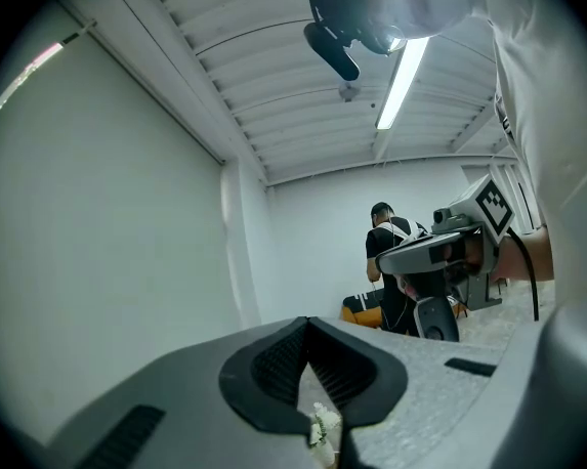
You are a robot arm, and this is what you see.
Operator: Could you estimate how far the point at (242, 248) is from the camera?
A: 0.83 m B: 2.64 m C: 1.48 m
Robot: C
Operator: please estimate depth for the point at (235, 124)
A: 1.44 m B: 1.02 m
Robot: A
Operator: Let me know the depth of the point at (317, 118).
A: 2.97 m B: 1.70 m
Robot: B
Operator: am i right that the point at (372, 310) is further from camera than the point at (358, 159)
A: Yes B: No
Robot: B
